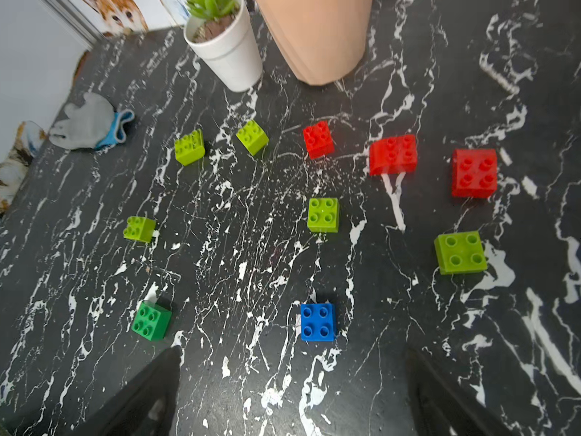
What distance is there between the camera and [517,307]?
0.203m

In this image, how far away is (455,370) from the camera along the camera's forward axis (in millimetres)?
204

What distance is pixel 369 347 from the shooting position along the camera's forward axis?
0.755 feet

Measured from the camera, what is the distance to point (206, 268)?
1.040 feet

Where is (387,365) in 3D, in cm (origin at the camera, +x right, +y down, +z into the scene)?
(8.9, 12.6, 22.1)

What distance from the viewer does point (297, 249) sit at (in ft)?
0.931

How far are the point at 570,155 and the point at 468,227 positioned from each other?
0.356ft

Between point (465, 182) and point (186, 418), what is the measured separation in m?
0.366

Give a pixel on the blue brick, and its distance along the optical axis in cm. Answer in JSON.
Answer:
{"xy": [318, 322], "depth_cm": 23.4}

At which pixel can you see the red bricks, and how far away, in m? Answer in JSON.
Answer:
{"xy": [393, 154], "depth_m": 0.259}

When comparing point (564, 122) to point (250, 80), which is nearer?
point (564, 122)

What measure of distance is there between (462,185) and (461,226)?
0.037m

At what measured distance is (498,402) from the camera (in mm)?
190

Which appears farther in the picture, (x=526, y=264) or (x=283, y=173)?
(x=283, y=173)

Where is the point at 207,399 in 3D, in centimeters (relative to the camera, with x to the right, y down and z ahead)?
(-9.0, 18.4, 26.5)

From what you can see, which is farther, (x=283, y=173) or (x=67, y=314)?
(x=67, y=314)

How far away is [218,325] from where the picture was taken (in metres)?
0.287

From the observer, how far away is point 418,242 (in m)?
0.244

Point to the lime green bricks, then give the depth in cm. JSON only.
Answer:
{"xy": [323, 214], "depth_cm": 26.6}

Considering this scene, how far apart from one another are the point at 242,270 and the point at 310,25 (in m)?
0.266
